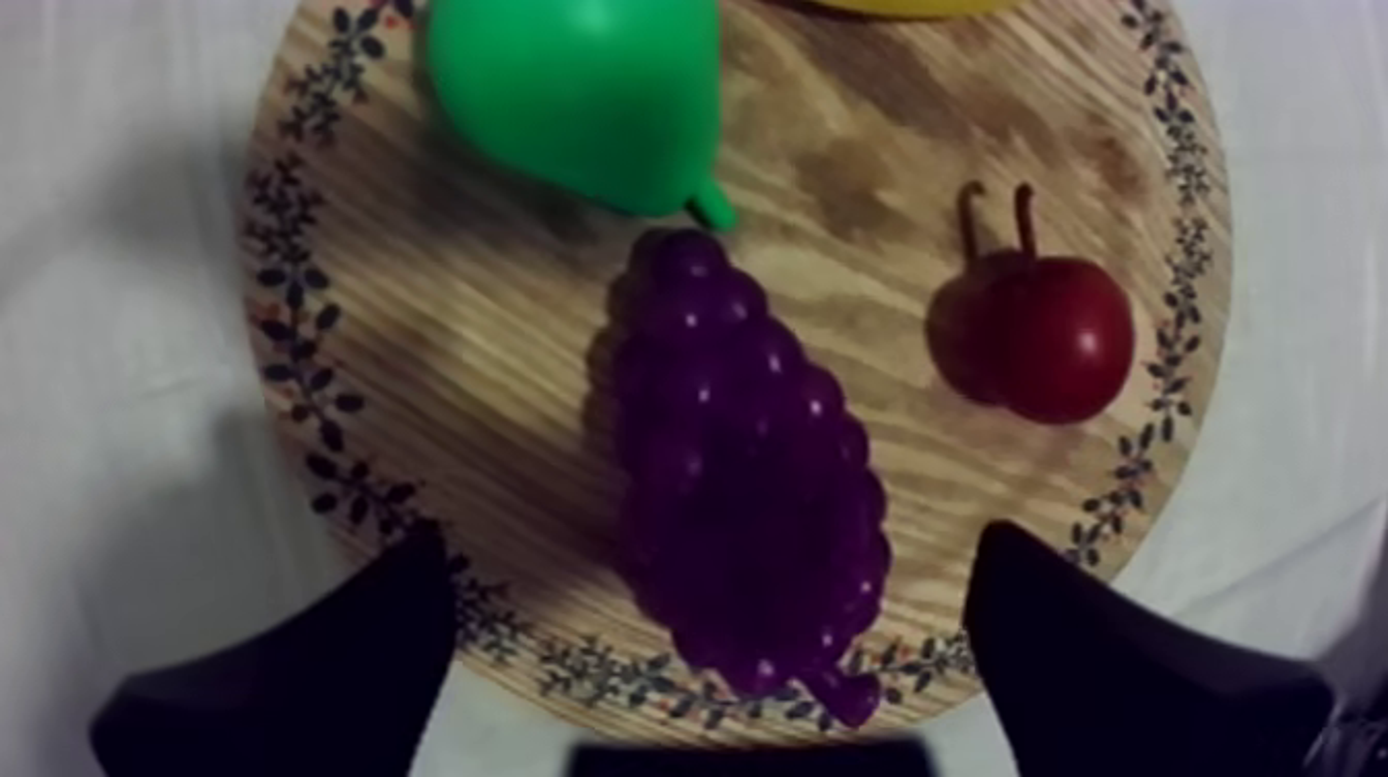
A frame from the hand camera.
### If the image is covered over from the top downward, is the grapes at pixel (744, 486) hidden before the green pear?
No.

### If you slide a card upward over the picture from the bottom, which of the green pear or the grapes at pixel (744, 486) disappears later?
The green pear.

